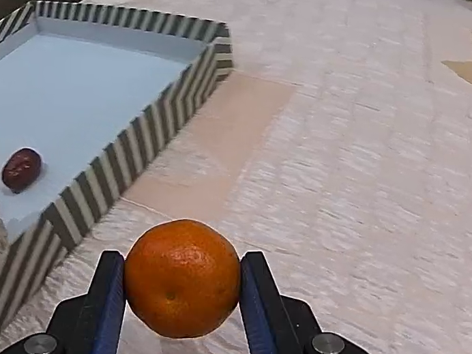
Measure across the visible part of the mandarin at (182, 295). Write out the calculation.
Physical size ≈ 3.4 cm
Endpoints: (182, 219), (182, 339)
Apparent size = 339 − 219 = 120 px
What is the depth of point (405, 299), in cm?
16.1
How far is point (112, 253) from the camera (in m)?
0.117
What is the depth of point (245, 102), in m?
0.277
